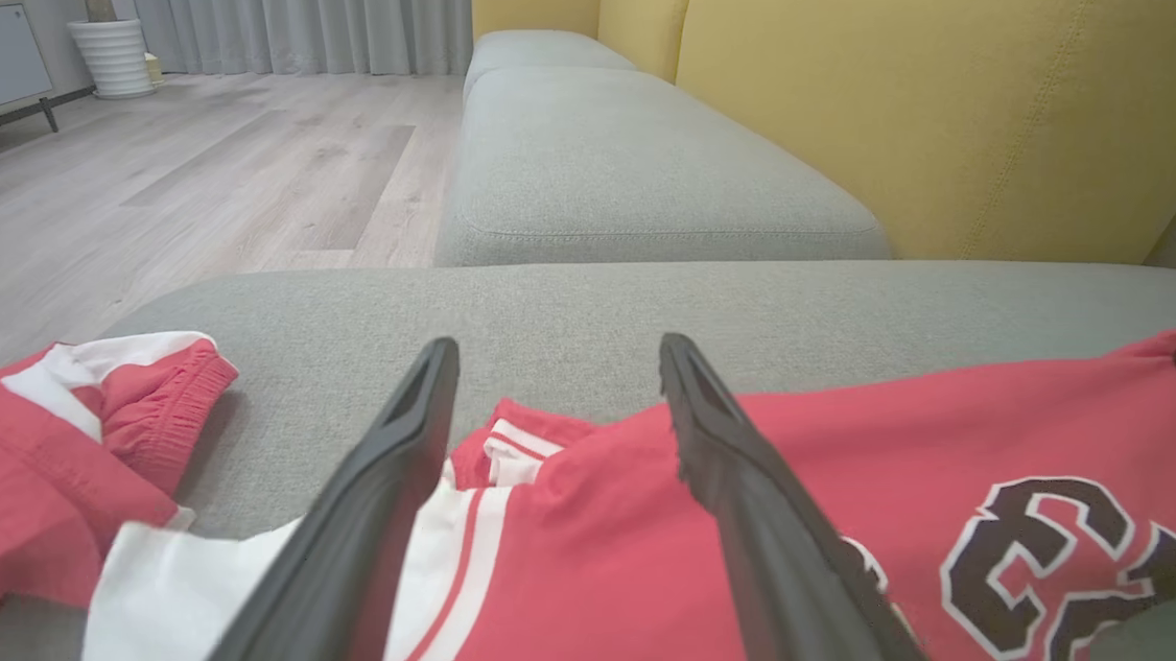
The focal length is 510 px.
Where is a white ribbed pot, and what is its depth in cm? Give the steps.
Position in the image: (112, 46)
Opposite edges: (86, 63), (145, 50)
Size in pixels = √((145 - 86)² + (63 - 50)²) = 60 px
Actual size ≈ 28.7 cm
Depth = focal length × actual size / size in pixels = 510 × 28.7 / 60 = 243.9 cm
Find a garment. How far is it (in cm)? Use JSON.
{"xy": [38, 450], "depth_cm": 17.0}
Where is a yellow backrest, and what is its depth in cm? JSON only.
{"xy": [975, 64], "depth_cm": 55.8}
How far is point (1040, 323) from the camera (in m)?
0.349
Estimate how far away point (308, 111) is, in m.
2.440
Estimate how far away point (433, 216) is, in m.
1.441
